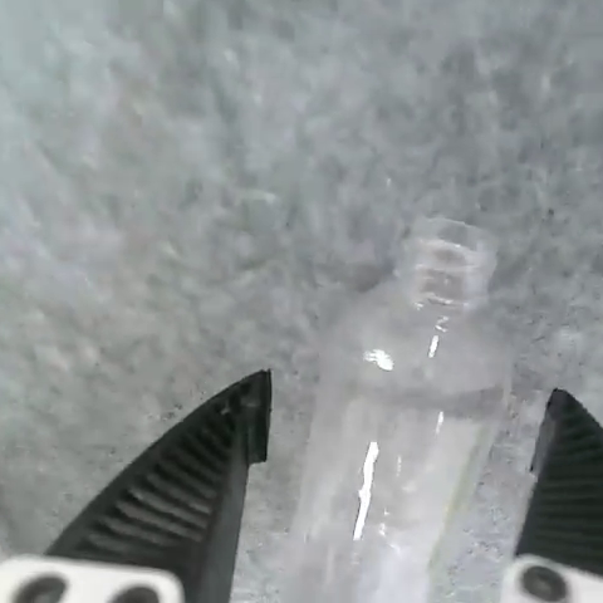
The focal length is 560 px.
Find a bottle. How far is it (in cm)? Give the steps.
Pixel: (412, 398)
Endpoints: (316, 402), (495, 433)
Size in the image = √((495 - 316)² + (433 - 402)²) = 182 px
True size ≈ 5.1 cm
Distance = focal length × true size / size in the image = 560 × 5.1 / 182 = 15.7 cm
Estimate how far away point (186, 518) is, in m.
0.090
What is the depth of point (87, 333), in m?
0.161
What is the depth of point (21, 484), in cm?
18.8
